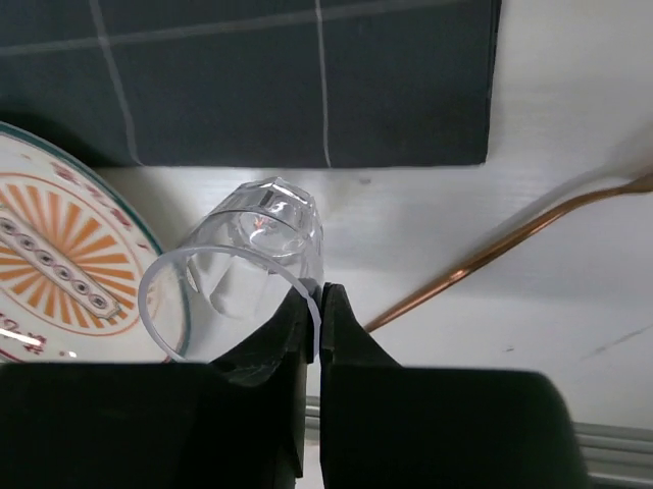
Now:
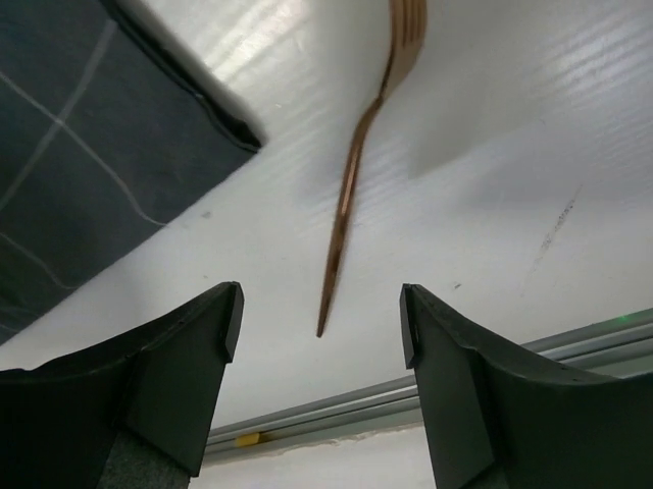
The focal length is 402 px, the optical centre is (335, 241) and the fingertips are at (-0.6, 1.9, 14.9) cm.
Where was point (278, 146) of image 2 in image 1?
[497, 164]
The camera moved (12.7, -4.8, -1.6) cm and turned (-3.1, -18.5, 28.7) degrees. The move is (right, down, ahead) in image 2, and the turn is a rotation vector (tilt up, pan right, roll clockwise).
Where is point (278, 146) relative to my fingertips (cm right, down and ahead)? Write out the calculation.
In image 1: (497, 164)
Lens distortion: small
Without the rotation = (497, 164) rotated by (3.1, 18.5, -28.7) degrees = (594, 5)
Parallax in x = 594 - 278 = 316 px
Pixels from centre = 594 - 335 = 259 px
Depth = (focal length * move right - pixels from centre * move ahead) / parallax = (402 * 12.7 - 259 * (-1.6)) / 316 = (5105.4 - (-414.4)) / 316 = 5519.8 / 316 = 17.5 cm
Right of the camera = (x - centre x) * depth / focal length = (278 - 335) * 17.5 / 402 = -2.5 cm
Down from the camera = (y - centre y) * depth / focal length = (146 - 241) * 17.5 / 402 = -4.1 cm
Offset = (right, down, depth) - fingertips = (-2.5, -4.1, 17.5) - (-0.6, 1.9, 14.9) = (-1.9, -6.0, 2.6) cm
Would closing now pinch that exact spot? no
